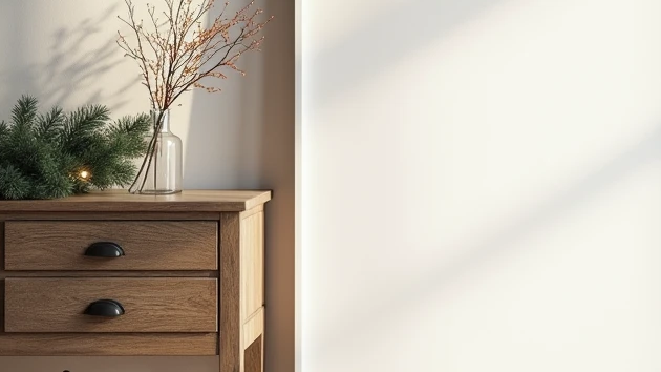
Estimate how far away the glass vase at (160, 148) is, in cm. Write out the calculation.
Endpoints: (167, 110), (133, 193)
Real size ~ 22.0 cm
Size in the image = sqrt((167 - 133)**2 + (193 - 110)**2) = 90 px
Focal length ~ 1170 px
Depth = focal length * real size / size in the image = 1170 * 22.0 / 90 = 286.0 cm
